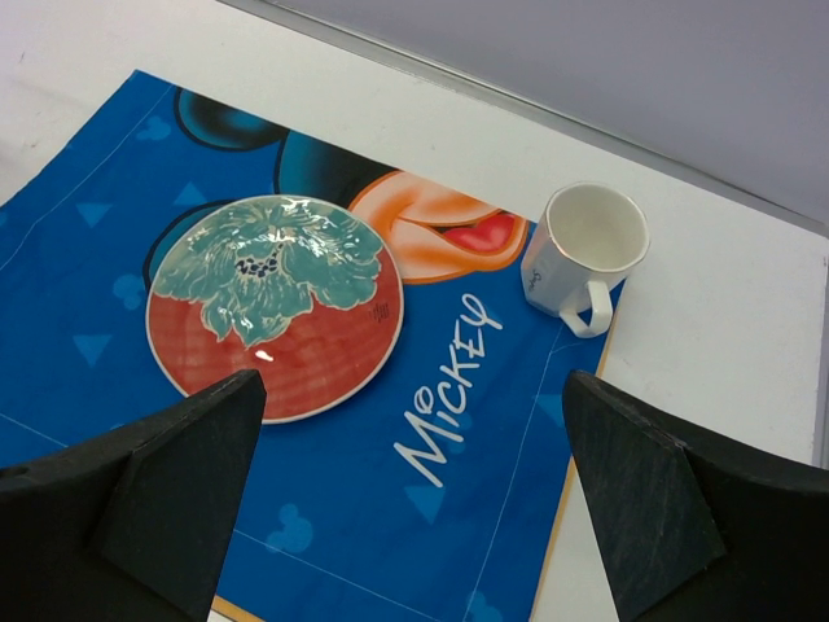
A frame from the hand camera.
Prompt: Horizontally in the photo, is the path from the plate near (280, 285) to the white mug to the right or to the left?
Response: right

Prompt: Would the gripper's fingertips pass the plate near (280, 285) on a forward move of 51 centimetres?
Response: yep

